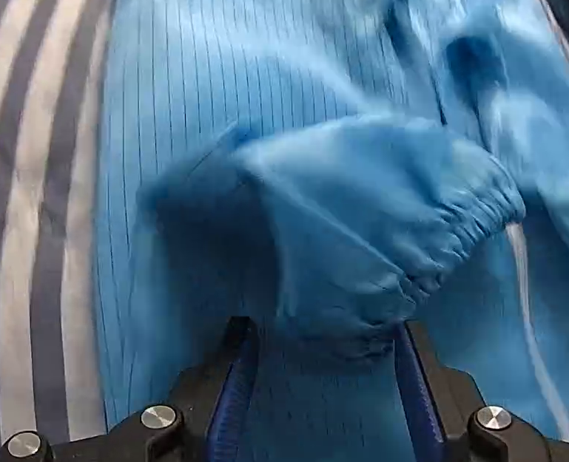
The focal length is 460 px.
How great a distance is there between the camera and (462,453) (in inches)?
2.74

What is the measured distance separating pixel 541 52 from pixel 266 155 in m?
0.263

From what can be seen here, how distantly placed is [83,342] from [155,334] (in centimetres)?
2.5

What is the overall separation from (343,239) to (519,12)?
0.285 m

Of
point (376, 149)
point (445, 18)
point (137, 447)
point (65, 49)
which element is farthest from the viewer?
point (445, 18)

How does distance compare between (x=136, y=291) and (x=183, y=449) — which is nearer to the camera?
(x=183, y=449)

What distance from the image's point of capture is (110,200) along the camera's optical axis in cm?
13.0

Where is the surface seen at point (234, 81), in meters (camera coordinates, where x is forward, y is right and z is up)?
(0.161, -0.019, 0.055)

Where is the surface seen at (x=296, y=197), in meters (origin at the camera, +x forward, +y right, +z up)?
(0.114, 0.003, 0.008)

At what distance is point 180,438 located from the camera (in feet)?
0.250

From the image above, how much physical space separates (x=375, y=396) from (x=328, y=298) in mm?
50

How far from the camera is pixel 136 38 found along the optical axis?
15.1cm

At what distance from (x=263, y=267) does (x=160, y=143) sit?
52mm

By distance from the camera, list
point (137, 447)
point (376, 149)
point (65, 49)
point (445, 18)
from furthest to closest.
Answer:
point (445, 18) → point (65, 49) → point (376, 149) → point (137, 447)

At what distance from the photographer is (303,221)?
0.374 feet

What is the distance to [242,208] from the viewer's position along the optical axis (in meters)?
0.124

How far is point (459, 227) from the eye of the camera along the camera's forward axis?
4.72 inches

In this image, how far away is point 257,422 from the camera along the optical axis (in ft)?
0.424

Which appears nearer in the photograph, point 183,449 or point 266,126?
point 183,449

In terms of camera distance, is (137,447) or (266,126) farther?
(266,126)

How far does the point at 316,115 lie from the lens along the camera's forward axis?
0.174 m

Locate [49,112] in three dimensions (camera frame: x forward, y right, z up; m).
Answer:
(0.145, -0.086, 0.042)

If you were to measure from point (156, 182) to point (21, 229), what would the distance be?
0.048 meters
